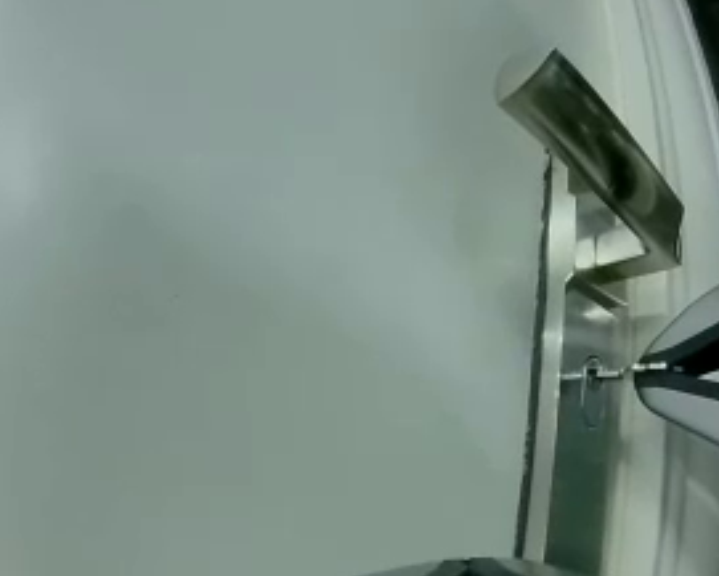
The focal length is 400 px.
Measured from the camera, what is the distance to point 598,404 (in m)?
0.173

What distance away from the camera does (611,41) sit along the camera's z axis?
310mm

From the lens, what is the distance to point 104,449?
99 millimetres

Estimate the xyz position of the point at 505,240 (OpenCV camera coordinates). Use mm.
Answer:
(68, -25, 184)

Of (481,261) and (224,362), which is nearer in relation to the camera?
(224,362)

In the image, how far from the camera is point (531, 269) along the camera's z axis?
7.45 inches

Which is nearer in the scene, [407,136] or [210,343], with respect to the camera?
[210,343]

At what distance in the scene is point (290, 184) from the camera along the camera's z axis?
14.1cm

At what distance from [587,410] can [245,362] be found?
0.158m

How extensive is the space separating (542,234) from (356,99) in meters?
0.114

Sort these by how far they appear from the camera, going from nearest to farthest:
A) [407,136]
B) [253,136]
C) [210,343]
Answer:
[210,343] < [253,136] < [407,136]

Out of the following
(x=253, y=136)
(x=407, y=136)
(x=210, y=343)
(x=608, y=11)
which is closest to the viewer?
(x=210, y=343)

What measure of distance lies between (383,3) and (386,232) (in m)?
0.119

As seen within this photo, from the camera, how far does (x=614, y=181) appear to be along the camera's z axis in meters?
0.130

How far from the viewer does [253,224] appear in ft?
0.435

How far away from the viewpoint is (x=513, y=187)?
19.5 cm

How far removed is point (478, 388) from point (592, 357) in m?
0.072

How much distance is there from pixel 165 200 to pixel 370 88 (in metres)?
0.093

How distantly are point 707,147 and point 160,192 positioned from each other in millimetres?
396

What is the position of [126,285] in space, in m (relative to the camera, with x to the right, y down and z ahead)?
(-0.066, -0.002, 0.112)

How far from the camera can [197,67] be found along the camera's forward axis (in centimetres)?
13.5

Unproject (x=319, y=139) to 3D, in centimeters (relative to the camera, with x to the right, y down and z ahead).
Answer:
(-1.6, -5.4, 15.0)

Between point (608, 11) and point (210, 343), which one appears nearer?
point (210, 343)
